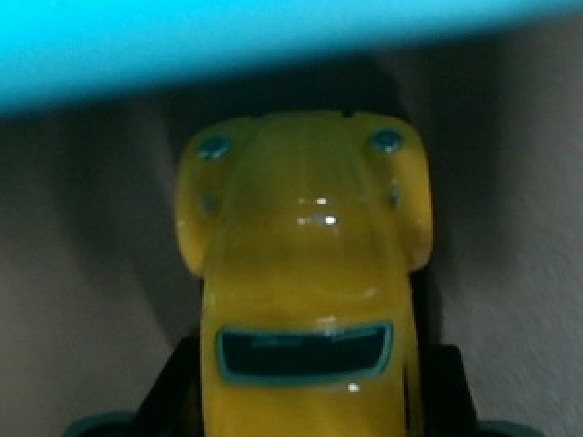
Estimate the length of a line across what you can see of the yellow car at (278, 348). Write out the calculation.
True span ≈ 3.8 cm
Edges: (203, 348), (416, 348)
Span in the image = 416 - 203 = 213 px
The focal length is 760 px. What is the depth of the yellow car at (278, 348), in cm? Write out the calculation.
Distance from the camera = focal length · true span / span in the image = 760 · 3.8 / 213 = 13.6 cm
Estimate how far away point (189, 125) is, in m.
0.16
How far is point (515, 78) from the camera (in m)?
0.15
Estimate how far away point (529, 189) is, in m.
0.15
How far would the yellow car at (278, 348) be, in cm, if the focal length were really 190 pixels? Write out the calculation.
Distance from the camera = focal length · true span / span in the image = 190 · 3.8 / 213 = 3.4 cm
